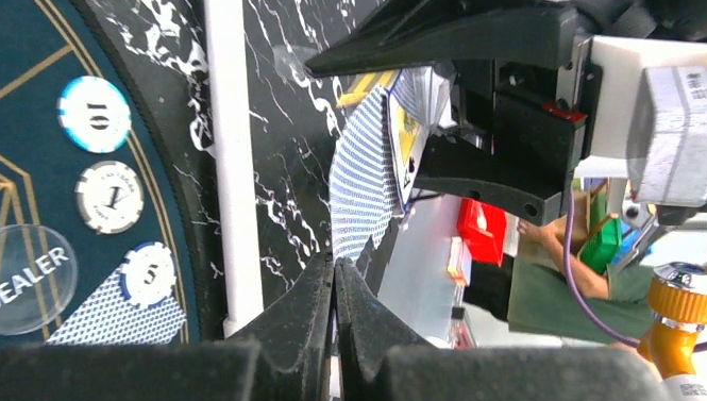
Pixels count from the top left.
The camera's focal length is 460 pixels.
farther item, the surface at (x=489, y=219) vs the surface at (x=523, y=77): surface at (x=489, y=219)
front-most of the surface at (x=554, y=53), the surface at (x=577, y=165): surface at (x=554, y=53)
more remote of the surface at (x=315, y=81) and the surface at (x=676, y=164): surface at (x=315, y=81)
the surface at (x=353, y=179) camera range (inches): 7.6
